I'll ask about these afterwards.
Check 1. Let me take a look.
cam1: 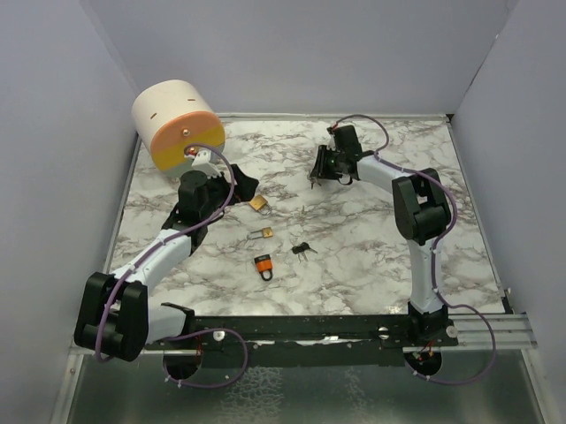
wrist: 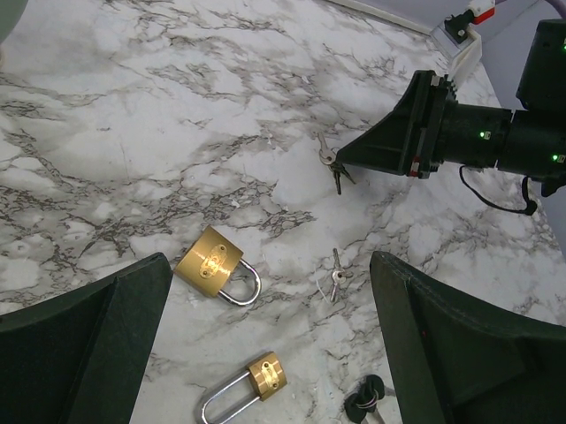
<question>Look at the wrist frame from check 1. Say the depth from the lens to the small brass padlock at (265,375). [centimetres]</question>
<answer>28.0 cm.</answer>
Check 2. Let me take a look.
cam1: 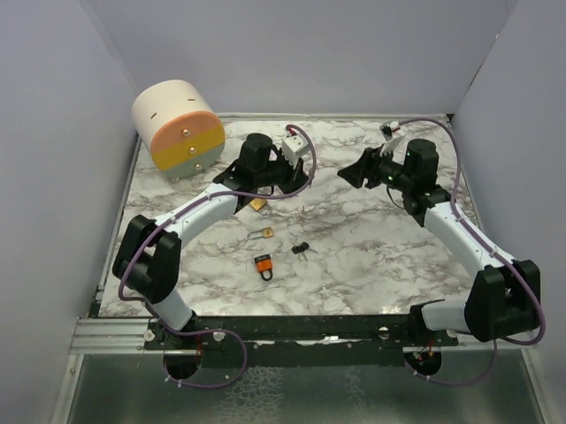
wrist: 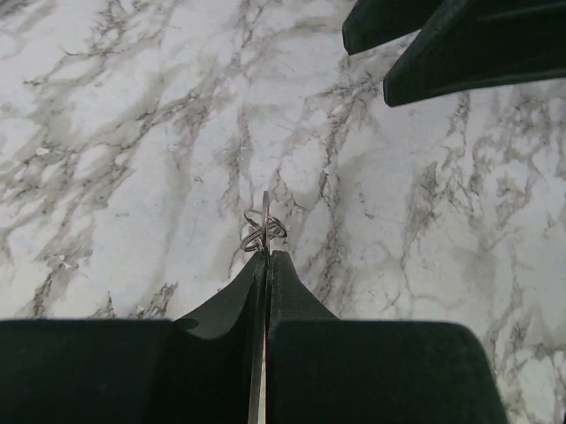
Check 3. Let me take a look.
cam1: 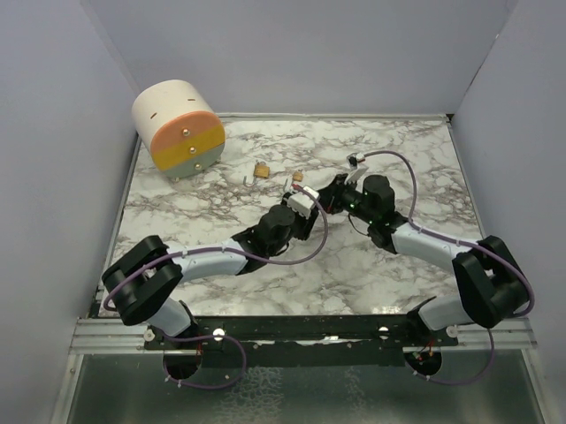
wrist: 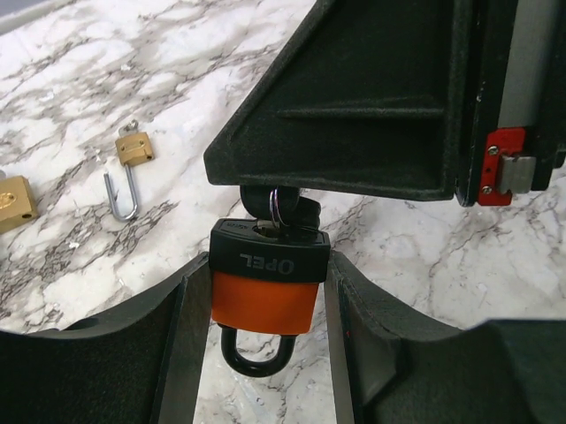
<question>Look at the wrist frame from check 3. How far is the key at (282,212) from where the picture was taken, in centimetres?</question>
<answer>13.0 cm.</answer>
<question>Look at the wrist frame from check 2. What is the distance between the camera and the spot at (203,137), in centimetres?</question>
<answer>36.2 cm.</answer>
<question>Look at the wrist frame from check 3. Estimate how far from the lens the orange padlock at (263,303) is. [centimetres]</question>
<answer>13.4 cm.</answer>
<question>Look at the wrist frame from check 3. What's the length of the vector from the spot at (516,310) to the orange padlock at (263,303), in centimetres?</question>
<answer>22.2 cm.</answer>
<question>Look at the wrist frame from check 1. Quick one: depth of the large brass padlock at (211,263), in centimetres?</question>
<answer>28.2 cm.</answer>
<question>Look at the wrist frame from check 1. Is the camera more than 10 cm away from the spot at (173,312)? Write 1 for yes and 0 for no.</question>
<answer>1</answer>
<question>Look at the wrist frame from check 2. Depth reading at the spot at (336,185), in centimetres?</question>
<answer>36.7 cm.</answer>
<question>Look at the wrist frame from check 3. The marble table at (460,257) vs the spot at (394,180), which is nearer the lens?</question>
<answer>The spot at (394,180).</answer>
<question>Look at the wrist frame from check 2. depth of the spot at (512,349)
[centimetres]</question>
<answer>33.7 cm.</answer>
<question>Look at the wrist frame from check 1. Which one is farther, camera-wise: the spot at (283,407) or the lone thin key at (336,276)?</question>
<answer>The lone thin key at (336,276).</answer>
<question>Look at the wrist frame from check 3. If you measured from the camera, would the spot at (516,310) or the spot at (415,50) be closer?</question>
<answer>The spot at (415,50).</answer>
